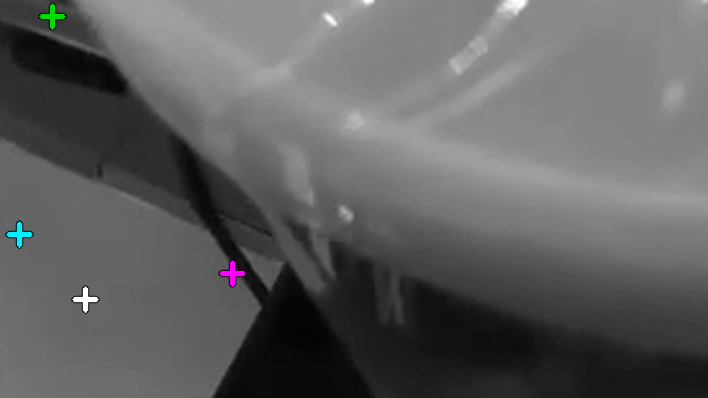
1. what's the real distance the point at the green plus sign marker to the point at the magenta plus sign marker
About 0.48 m.
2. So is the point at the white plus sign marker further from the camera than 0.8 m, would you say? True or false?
True.
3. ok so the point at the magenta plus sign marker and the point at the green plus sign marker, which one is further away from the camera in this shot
The point at the magenta plus sign marker is further.
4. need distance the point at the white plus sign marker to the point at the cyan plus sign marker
~0.18 m
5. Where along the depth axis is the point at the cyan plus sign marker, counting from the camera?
About 1.43 m from the camera.
